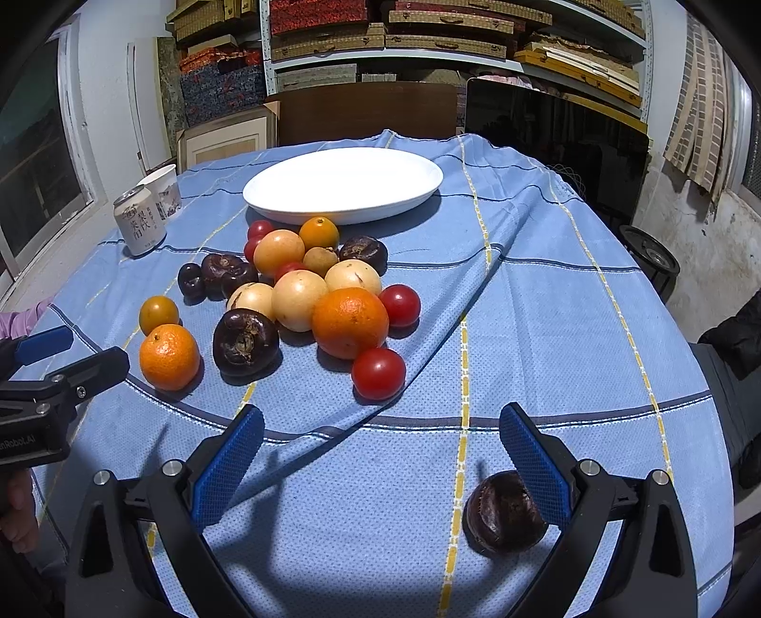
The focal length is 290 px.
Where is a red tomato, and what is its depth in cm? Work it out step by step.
Pixel: (378, 373)
Edge pixels: (378, 347), (378, 403)
Apparent size = 403 - 347 = 56 px
True size ~ 3.1 cm
Distance = focal length * true size / apparent size = 290 * 3.1 / 56 = 16.1 cm
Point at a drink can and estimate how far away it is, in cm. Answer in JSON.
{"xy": [140, 227], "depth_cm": 27.5}
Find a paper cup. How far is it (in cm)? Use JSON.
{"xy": [164, 188], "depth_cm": 32.2}
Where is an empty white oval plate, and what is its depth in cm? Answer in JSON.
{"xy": [342, 183], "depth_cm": 38.0}
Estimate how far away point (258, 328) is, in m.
0.169
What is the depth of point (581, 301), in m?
0.218
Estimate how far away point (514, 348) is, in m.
0.191
